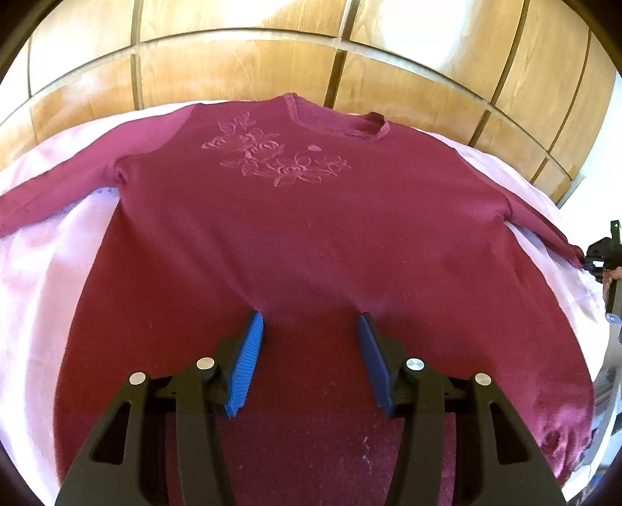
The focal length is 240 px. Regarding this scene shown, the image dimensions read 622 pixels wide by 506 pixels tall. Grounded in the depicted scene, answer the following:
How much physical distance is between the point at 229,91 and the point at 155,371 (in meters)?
0.424

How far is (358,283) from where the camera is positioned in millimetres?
125

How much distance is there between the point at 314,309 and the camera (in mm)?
115

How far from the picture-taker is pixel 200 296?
0.354 feet

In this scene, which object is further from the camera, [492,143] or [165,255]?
[492,143]

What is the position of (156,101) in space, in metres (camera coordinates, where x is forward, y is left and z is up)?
(0.295, 0.287, 0.292)

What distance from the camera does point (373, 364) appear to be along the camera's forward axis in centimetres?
8.6

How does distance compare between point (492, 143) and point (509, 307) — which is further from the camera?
point (492, 143)

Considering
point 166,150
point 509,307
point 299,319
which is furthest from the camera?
point 166,150

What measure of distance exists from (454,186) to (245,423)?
25.2 centimetres

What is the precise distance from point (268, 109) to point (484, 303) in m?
0.277

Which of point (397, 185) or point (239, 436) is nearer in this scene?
point (239, 436)

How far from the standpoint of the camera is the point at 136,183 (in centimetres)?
13.5

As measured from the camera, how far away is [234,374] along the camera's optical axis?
6.9cm

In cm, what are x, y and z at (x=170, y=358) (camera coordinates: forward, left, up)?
(8.6, 6.3, -4.4)

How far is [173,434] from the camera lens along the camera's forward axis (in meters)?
0.066

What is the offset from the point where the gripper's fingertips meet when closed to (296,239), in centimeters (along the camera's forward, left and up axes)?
(0.0, 0.9, 4.6)

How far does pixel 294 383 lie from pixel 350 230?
3.62 inches

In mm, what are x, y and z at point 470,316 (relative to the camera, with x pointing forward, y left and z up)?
(126, -102, -36)

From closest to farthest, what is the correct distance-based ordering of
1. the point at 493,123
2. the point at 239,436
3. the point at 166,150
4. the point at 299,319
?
1. the point at 239,436
2. the point at 299,319
3. the point at 166,150
4. the point at 493,123

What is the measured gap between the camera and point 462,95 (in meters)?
0.340

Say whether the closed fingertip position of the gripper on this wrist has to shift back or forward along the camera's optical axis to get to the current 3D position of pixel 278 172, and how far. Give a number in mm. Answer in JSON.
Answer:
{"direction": "forward", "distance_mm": 36}

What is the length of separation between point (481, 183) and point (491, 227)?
0.231ft

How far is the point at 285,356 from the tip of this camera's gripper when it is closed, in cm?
3.4

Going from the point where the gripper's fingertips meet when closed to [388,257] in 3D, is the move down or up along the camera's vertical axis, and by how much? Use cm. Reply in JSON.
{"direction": "up", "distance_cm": 3.6}

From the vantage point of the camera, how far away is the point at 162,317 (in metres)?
0.097

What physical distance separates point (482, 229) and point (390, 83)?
332 millimetres
